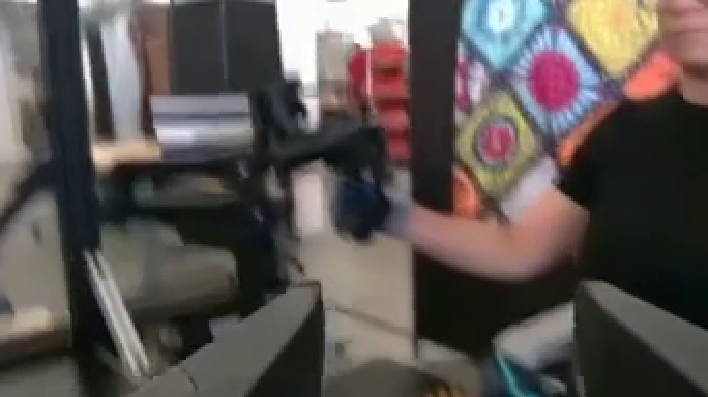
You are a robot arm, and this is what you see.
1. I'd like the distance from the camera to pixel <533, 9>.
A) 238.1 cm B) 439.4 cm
A
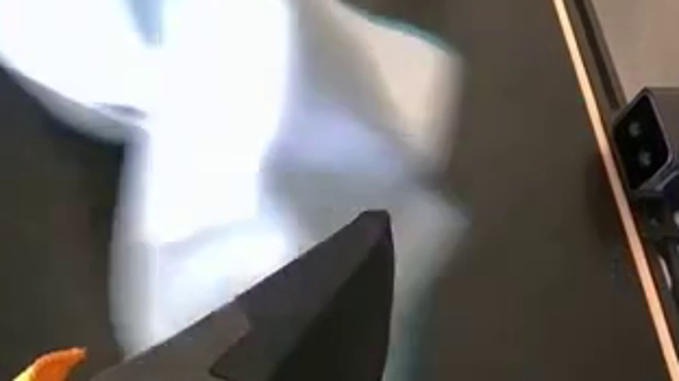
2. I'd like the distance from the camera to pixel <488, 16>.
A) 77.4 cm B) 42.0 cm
B
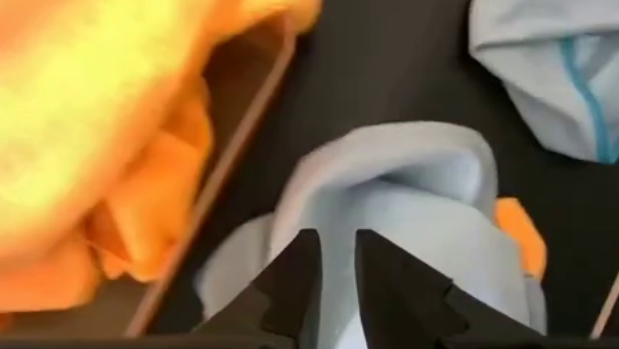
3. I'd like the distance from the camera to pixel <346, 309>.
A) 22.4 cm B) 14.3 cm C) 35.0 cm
A
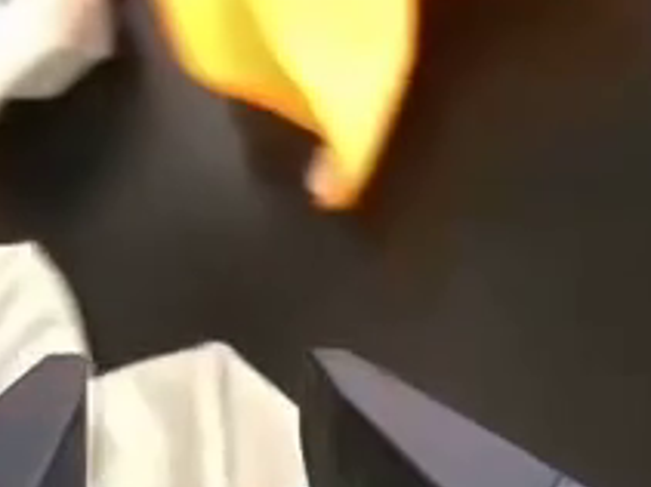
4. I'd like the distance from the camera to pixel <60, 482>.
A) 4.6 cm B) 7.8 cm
B
